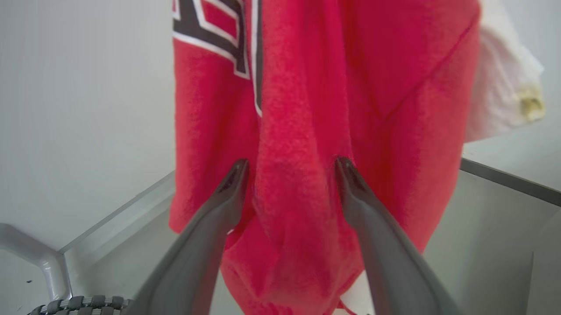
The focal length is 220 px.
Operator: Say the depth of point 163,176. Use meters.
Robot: The depth is 0.736 m.
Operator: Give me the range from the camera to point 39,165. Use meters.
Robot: The depth is 0.439 m.
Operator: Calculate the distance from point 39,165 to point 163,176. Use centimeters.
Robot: Around 31.9 cm.
